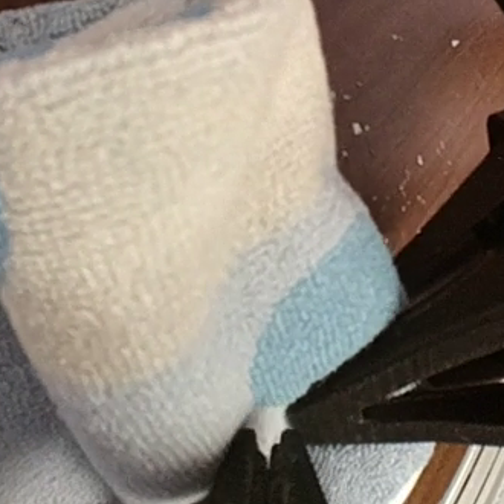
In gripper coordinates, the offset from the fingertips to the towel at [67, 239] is 2 centimetres to the left, 6 centimetres up and 2 centimetres back.
